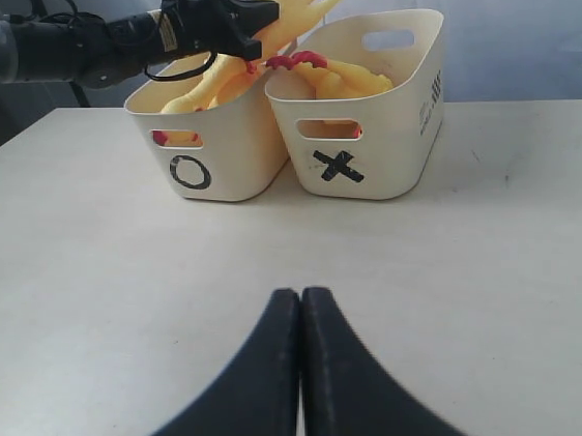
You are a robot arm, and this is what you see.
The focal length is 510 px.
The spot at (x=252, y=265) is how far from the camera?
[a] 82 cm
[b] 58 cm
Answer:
[b] 58 cm
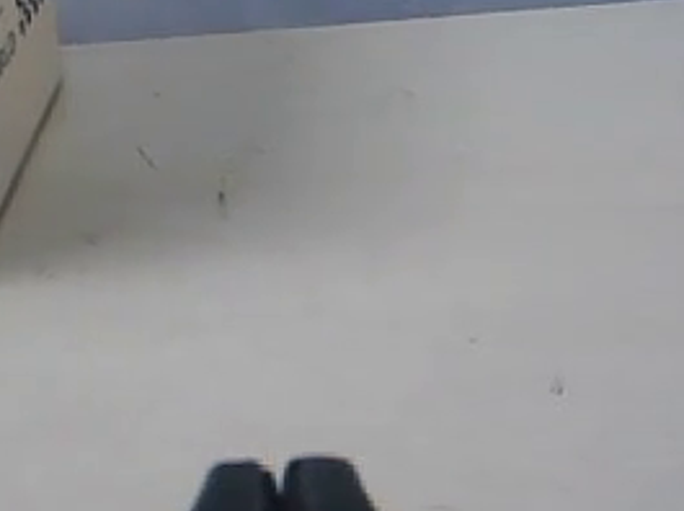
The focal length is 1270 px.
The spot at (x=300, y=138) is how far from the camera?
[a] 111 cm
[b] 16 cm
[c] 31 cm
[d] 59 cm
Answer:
[d] 59 cm
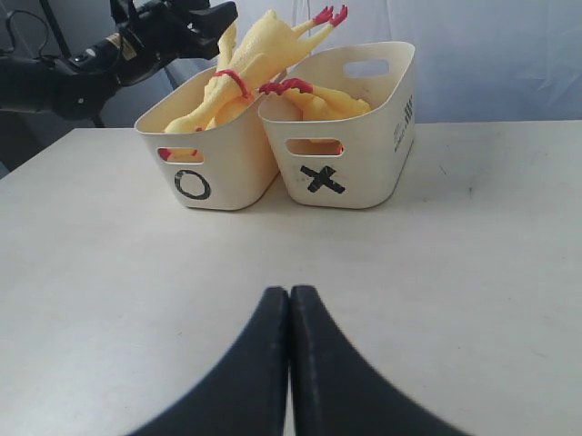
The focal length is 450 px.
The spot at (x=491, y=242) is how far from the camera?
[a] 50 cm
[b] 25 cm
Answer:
[a] 50 cm
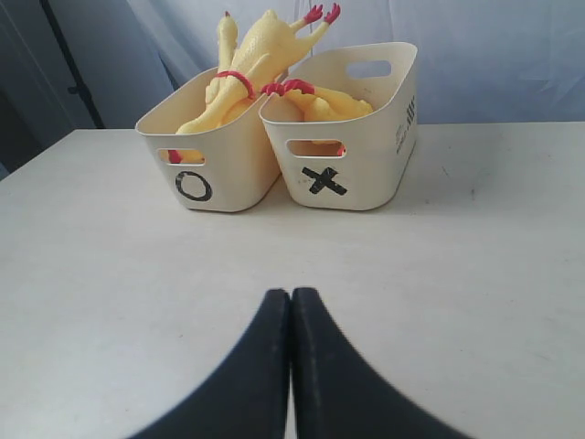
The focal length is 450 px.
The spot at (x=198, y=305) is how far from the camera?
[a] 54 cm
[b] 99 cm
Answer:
[a] 54 cm
